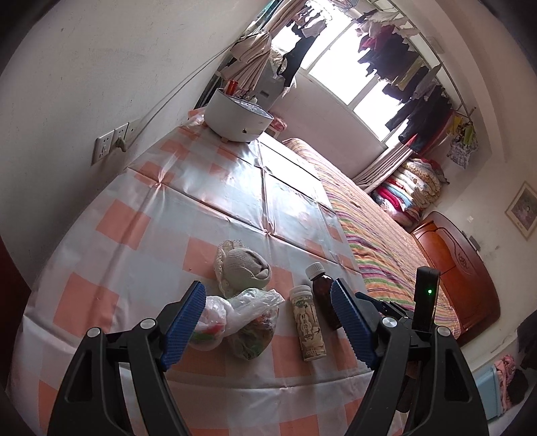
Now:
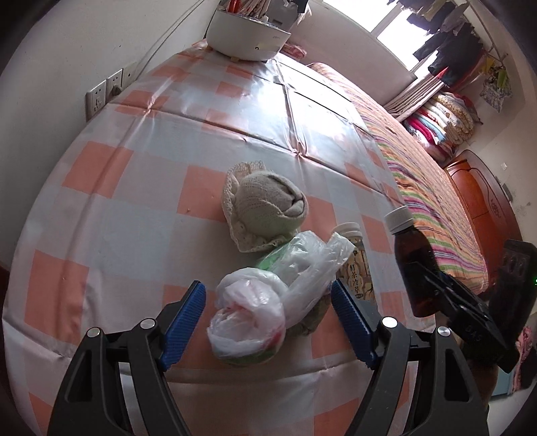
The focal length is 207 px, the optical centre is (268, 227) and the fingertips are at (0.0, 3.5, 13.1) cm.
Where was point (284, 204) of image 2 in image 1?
[255, 270]
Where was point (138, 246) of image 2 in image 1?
[156, 287]
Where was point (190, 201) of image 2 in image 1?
[191, 263]
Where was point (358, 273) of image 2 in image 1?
[307, 320]
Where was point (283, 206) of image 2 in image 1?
[255, 271]
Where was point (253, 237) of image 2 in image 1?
[234, 291]
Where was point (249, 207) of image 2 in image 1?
[233, 271]
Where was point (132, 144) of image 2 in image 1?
[149, 211]
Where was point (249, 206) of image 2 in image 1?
[232, 270]
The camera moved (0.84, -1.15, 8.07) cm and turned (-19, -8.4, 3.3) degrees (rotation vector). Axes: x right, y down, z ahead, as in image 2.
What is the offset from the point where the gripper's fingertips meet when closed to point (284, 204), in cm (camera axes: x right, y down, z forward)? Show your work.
Match in image 1: (255, 270)
Lens distortion: small
With the camera's turn undone = (255, 270) rotated by (19, 8.4, -3.3) degrees = (286, 200)
Disparity in y = 200 − 204 = -4 px, too small to triangulate
Depth ≈ 14.8 cm
Right of the camera = (x − centre x) × depth ÷ focal length = (284 − 268) × 14.8 ÷ 207 = 1.1 cm
Down from the camera = (y − centre y) × depth ÷ focal length = (204 − 227) × 14.8 ÷ 207 = -1.6 cm
Offset = (right, down, depth) − fingertips = (1.1, -1.6, 14.8) − (0.0, 3.5, 13.1) = (1.1, -5.1, 1.7) cm
Is that point where the fingertips would close? no
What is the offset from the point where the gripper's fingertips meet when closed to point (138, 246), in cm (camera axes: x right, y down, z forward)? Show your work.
Match in image 1: (156, 287)
Lens distortion: large, but it mostly cancels out here
With the camera's turn undone = (156, 287) rotated by (19, 8.4, -3.3) degrees = (198, 220)
Disparity in x = 198 − 138 = 60 px
Pixels from centre = 198 − 268 = -70 px
Depth = (focal length × move right − pixels from centre × move ahead) ÷ disparity = (207 × 0.84 − (-70) × 8.07) ÷ 60 = (173.88 − (-564.9)) ÷ 60 = 738.78 ÷ 60 = 12.3 cm
Right of the camera ≈ -9.1 cm
Down from the camera ≈ 1.3 cm
Offset = (right, down, depth) − fingertips = (-9.1, 1.3, 12.3) − (0.0, 3.5, 13.1) = (-9.1, -2.2, -0.8) cm
Is that point where the fingertips would close? no
